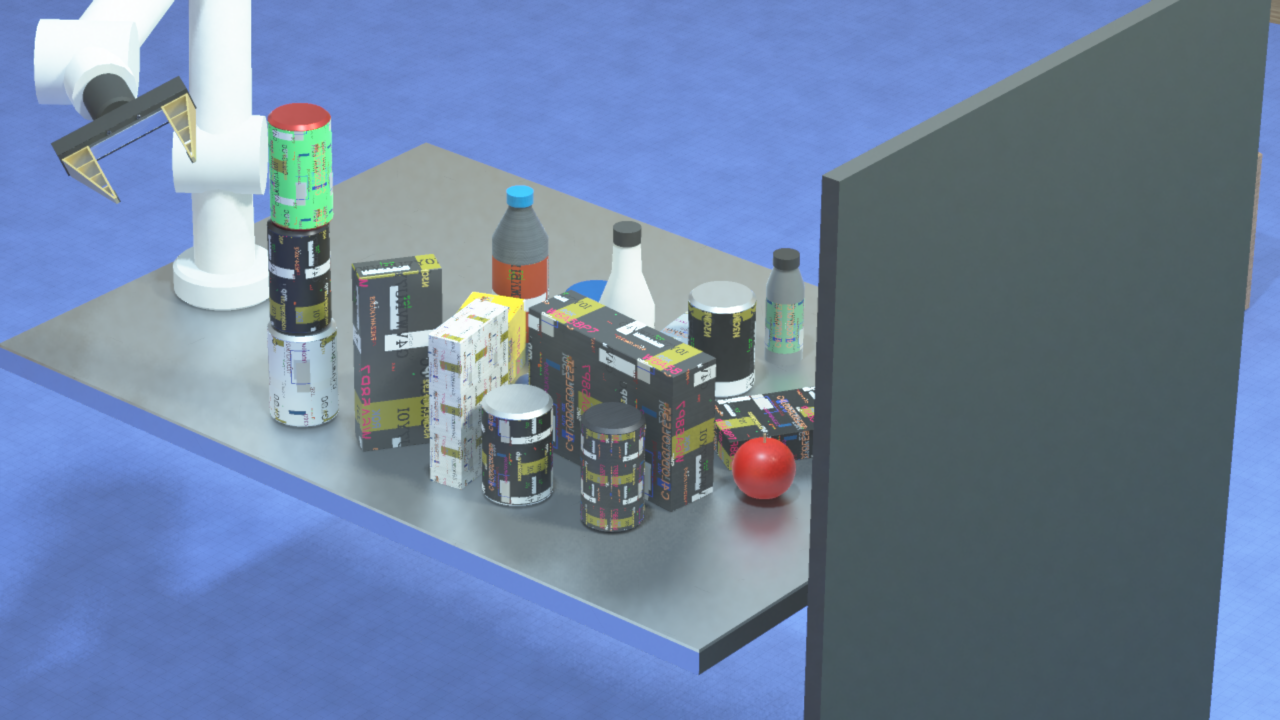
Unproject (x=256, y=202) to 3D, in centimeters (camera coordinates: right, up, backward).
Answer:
(-59.6, 24.5, -663.2)

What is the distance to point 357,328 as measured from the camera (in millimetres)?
4480

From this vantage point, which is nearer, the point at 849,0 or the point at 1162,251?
the point at 1162,251

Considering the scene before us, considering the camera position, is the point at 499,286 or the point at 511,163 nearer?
the point at 499,286

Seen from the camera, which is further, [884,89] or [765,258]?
[884,89]

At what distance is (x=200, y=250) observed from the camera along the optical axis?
4.823 metres

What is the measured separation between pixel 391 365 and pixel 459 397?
0.117 metres

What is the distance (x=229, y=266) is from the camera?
189.85 inches

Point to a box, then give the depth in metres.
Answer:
(635, 373), 4.393 metres

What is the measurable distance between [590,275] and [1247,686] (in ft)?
3.572

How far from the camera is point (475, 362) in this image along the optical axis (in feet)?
14.506

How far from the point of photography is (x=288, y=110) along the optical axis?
445.3 centimetres

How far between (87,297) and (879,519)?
251.4 cm

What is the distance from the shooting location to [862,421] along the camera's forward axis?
398.5cm

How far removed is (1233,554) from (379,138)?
5.841ft

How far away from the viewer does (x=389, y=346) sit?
448.5 cm

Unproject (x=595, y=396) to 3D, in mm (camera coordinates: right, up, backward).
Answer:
(-46, -38, -4453)

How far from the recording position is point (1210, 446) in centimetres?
455.7
